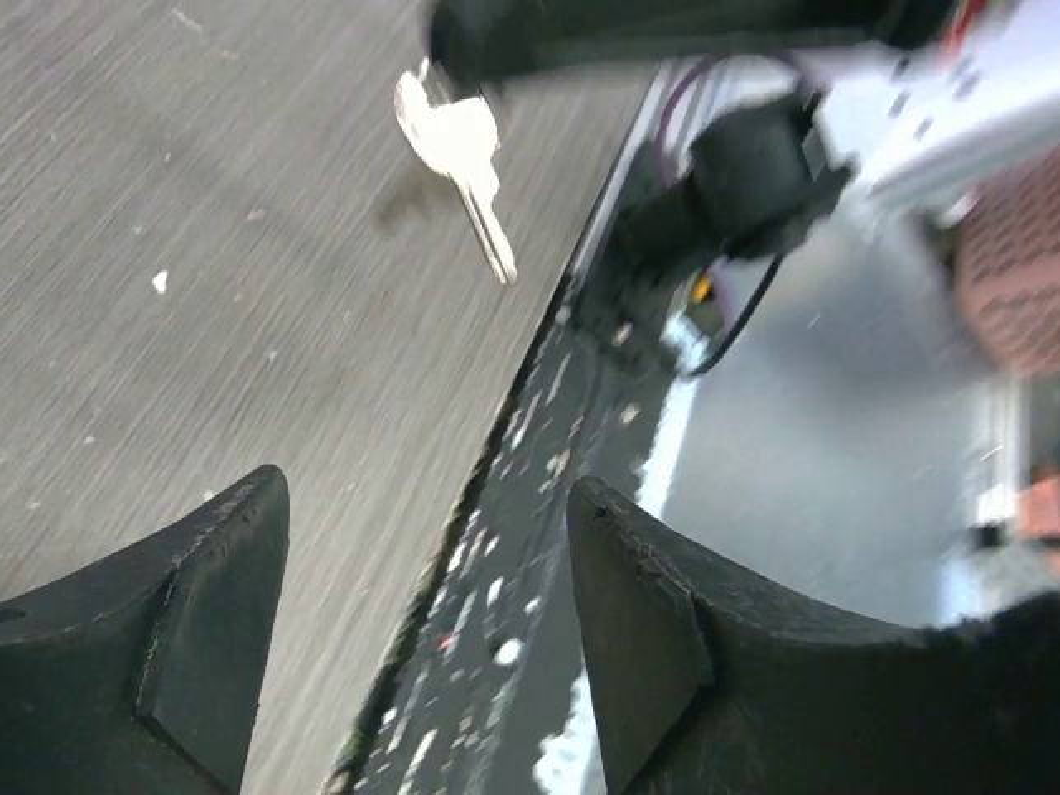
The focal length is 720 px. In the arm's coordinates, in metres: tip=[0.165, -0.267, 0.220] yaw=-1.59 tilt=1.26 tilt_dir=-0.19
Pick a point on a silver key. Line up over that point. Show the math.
Silver key: pixel (462, 153)
Spot straight below the gripper: (208, 577)
Error right in the picture ≈ -0.021 m (measured parallel to the ground, though from here the point appears right of the landing spot)
Error up in the picture ≈ 0.040 m
Picture right, in the arm's axes = (cos(yaw), sin(yaw)) = (cos(-1.59), sin(-1.59)) = (-0.019, -1.000)
Picture up, in the arm's axes = (-sin(yaw), cos(yaw)) = (1.000, -0.019)
Move = error right × picture right + error up × picture up = -0.021 × (-0.019, -1.000) + 0.040 × (1.000, -0.019) = (0.040, 0.020) m
Target = tip + move = (0.165, -0.267) + (0.040, 0.020) = (0.205, -0.247) m
Length of the move = √(0.040² + 0.020²) = 0.045 m
Lined up to begin with (within 0.02 m)? 0.045 ≥ 0.02, so no
